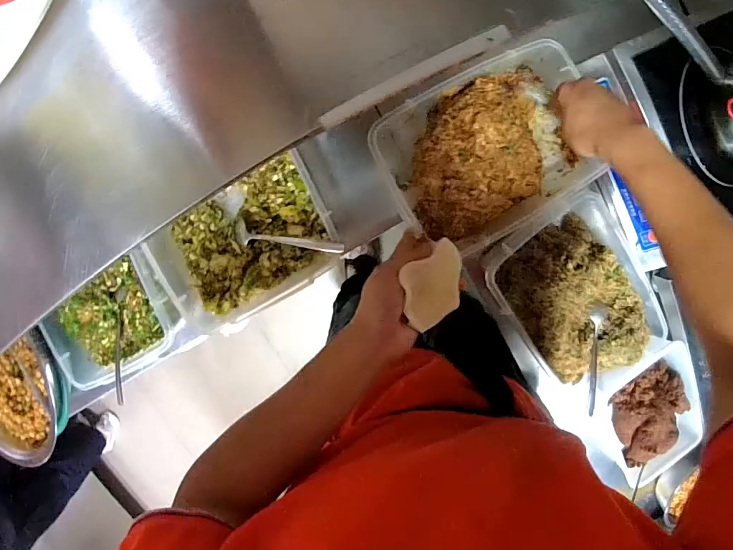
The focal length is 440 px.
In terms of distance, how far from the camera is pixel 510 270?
614 mm

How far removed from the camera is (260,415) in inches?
16.32

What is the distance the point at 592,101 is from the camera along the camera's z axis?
1.230 ft

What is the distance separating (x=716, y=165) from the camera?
1.615ft

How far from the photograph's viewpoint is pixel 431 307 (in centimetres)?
50.3

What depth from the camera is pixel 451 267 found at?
487 mm

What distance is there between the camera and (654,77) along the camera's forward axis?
480 millimetres

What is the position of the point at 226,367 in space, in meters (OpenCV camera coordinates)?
(-0.499, 0.330, 1.491)

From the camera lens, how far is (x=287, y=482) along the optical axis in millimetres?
369

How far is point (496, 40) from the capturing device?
0.497 ft
